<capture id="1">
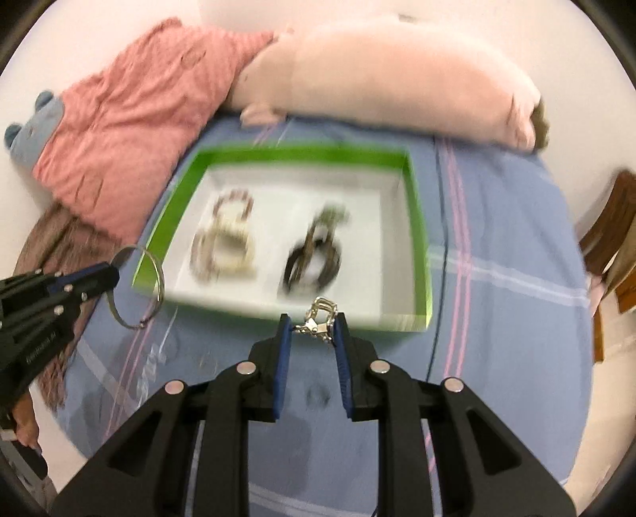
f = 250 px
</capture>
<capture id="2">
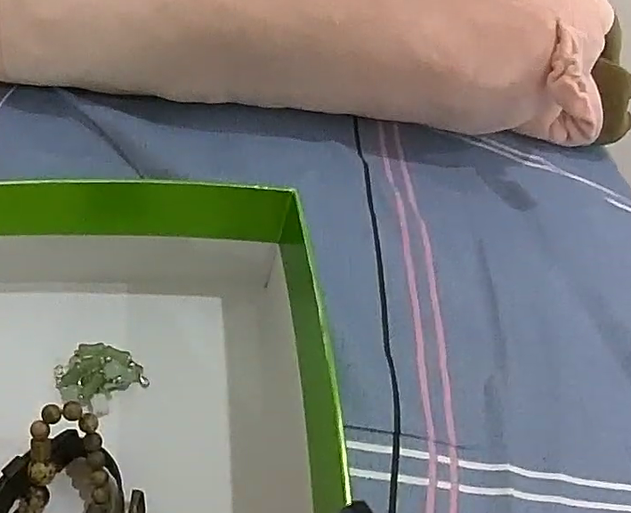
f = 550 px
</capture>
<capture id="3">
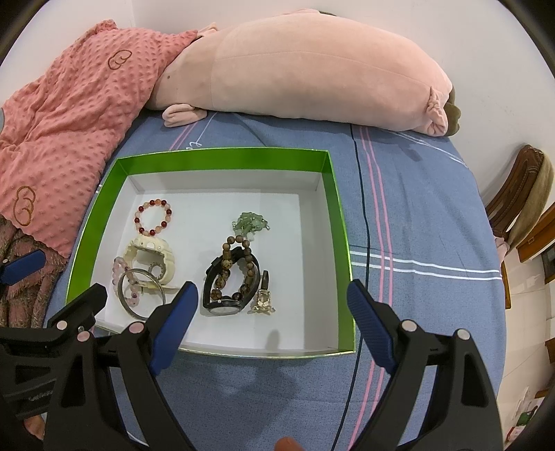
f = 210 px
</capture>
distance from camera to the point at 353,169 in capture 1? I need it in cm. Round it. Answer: Depth: 29 cm.
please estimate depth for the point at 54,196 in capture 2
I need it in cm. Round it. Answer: Its depth is about 22 cm.
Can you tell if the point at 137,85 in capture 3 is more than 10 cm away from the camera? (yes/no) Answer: yes
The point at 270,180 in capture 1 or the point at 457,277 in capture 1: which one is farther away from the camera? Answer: The point at 270,180 in capture 1 is deeper.
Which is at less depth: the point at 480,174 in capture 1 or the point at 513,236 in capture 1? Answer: That's the point at 513,236 in capture 1.
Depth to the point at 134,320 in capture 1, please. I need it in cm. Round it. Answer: Depth: 25 cm.
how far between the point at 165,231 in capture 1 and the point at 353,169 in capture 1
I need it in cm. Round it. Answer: The distance is about 24 cm.
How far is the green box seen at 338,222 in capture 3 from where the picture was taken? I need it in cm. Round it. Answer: 19 cm, roughly.
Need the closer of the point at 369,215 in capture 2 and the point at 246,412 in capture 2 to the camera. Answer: The point at 246,412 in capture 2 is the nearer one.
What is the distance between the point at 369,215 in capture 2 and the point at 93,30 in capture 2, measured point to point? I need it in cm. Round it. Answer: It's about 22 cm.
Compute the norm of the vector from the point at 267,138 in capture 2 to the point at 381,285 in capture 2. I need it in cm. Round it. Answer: Close to 14 cm.
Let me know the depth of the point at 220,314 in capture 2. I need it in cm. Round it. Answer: About 28 cm.
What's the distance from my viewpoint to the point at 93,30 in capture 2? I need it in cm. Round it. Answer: Depth: 33 cm.
